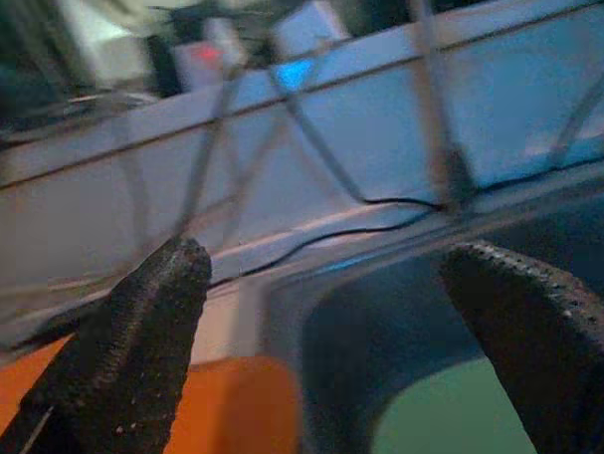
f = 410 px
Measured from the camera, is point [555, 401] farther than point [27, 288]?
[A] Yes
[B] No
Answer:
[B] No
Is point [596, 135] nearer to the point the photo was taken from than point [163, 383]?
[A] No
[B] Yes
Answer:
[A] No
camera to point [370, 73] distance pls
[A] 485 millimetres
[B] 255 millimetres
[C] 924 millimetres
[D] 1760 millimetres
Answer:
[A] 485 millimetres
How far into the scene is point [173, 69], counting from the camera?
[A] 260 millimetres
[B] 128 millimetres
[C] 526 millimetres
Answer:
[C] 526 millimetres
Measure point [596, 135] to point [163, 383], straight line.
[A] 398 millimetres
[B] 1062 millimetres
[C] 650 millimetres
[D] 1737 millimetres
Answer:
[C] 650 millimetres
